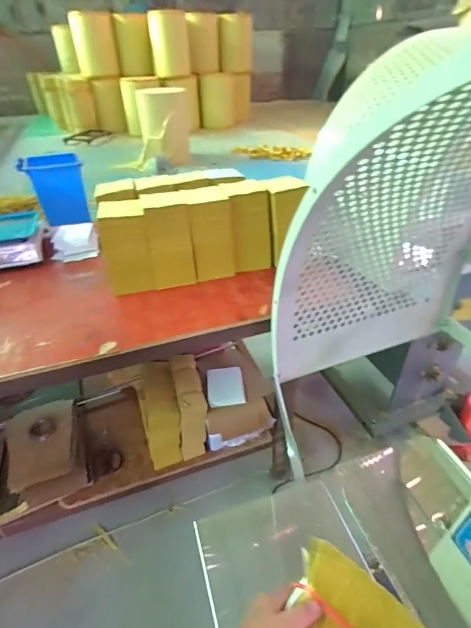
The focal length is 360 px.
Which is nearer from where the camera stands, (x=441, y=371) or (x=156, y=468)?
(x=156, y=468)

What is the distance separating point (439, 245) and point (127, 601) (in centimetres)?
143.8

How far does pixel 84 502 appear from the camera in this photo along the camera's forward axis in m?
1.050

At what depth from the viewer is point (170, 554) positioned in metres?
1.282

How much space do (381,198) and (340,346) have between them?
1.249 feet

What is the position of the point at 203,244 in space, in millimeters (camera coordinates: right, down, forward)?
(-90, -196, 1011)

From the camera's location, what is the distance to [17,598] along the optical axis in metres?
1.144

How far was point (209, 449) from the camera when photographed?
1.142 m

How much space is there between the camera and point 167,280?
1.045m

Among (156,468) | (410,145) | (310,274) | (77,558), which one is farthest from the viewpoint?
(77,558)

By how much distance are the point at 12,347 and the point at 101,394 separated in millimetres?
565

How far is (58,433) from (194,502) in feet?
1.900

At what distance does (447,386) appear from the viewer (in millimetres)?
1636

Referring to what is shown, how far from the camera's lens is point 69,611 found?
3.804 ft

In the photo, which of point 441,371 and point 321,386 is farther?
point 321,386

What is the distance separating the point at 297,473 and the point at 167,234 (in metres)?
0.675

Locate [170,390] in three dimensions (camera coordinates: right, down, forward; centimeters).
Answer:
(-21.1, 25.1, 116.6)

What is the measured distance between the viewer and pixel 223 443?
3.761 feet

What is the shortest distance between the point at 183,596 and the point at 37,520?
0.559 meters

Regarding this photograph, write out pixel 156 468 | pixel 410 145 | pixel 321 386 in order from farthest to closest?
pixel 321 386 > pixel 156 468 > pixel 410 145

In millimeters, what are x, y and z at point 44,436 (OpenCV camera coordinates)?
(-586, 375, 1097)

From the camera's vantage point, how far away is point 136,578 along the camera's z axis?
1239 millimetres

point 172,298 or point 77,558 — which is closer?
point 172,298
